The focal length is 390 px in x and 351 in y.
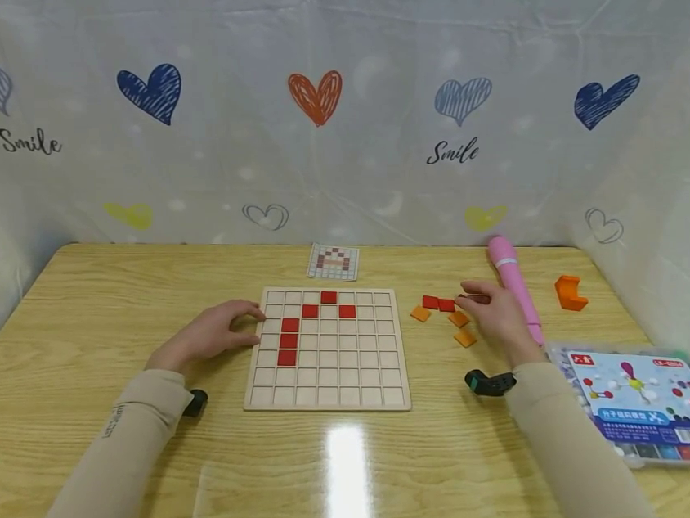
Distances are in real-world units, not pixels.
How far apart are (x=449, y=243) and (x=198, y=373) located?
0.495 meters

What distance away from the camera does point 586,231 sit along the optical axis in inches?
28.75

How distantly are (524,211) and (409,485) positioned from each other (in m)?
0.518

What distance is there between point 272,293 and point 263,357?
0.125 meters

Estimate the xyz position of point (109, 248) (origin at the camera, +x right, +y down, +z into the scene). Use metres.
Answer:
(-0.430, -0.022, 0.701)

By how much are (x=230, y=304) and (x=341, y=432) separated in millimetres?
241

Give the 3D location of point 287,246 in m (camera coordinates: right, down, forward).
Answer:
(-0.109, -0.028, 0.731)

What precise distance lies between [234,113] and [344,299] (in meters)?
0.351

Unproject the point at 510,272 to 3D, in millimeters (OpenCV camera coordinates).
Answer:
(281, 25, 665)

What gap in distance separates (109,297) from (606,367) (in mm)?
746

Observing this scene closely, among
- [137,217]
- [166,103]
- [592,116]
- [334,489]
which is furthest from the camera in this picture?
[137,217]

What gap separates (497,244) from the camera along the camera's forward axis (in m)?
0.714

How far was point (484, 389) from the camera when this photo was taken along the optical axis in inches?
19.81

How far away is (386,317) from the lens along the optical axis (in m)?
0.621

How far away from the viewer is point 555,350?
56.6 cm

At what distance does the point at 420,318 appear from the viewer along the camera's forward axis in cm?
62.8

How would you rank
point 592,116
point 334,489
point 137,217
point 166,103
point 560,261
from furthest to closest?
point 560,261 > point 137,217 > point 592,116 > point 166,103 > point 334,489

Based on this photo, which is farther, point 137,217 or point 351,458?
point 137,217

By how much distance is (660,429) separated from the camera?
18.84 inches

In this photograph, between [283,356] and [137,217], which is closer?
[283,356]

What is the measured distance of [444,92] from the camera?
0.510 meters

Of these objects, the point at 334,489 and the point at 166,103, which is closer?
the point at 334,489

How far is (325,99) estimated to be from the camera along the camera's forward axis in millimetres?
517
